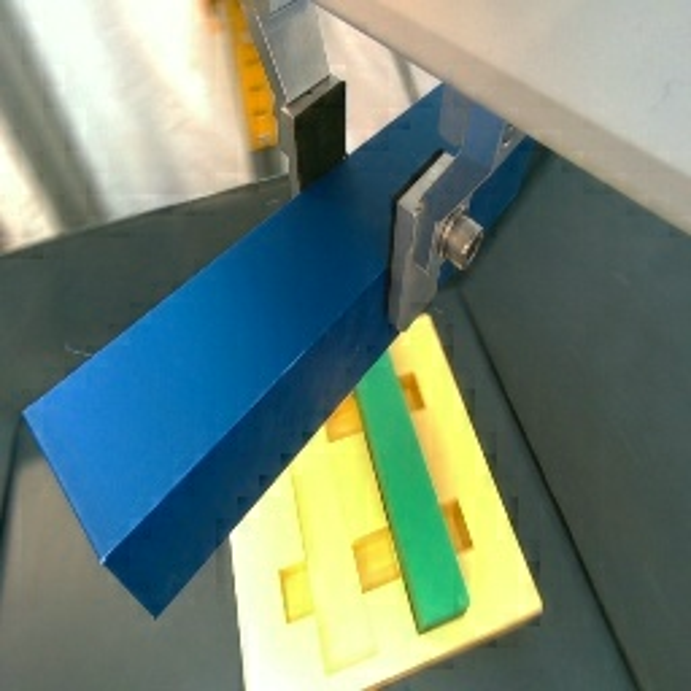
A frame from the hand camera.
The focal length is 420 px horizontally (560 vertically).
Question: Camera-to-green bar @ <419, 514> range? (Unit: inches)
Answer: ~13in

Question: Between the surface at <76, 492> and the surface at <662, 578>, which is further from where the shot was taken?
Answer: the surface at <662, 578>

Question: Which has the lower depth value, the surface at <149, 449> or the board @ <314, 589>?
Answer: the surface at <149, 449>

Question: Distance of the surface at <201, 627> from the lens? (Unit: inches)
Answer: ~15in

